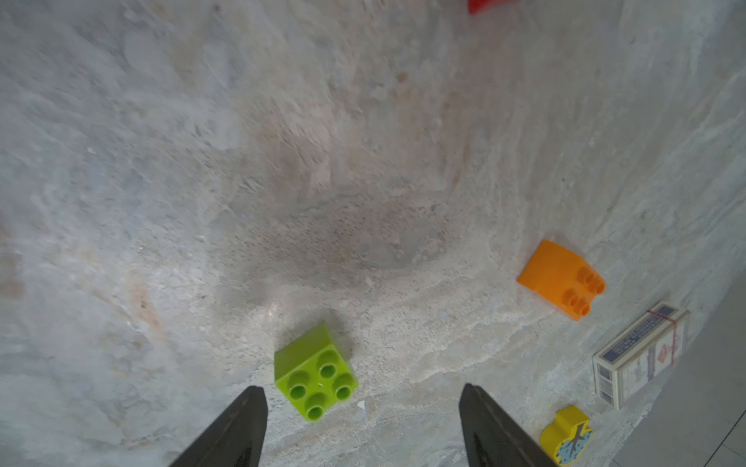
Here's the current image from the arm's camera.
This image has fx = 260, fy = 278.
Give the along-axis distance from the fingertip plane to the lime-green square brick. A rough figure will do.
1 inch

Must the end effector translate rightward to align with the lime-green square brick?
no

